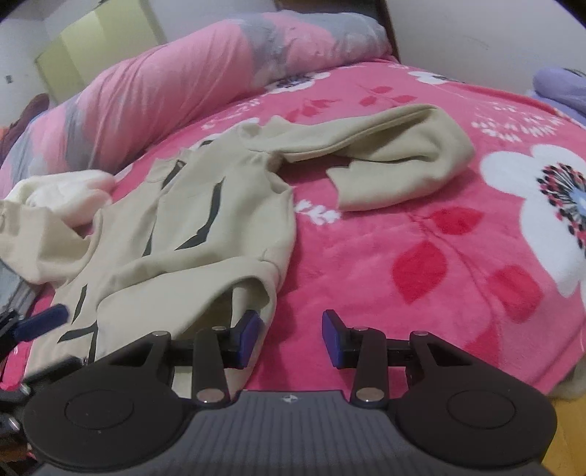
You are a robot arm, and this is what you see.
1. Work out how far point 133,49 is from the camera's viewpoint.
58.8 inches.
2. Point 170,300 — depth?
6.8 inches.
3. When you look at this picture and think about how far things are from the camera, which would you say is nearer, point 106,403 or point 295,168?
Point 106,403.
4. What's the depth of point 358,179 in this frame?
10.8 inches.
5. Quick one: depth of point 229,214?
10.4 inches.
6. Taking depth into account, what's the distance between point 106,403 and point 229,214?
9.2 inches.
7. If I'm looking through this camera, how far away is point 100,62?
55.7 inches.
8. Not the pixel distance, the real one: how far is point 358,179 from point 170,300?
8.4 inches.
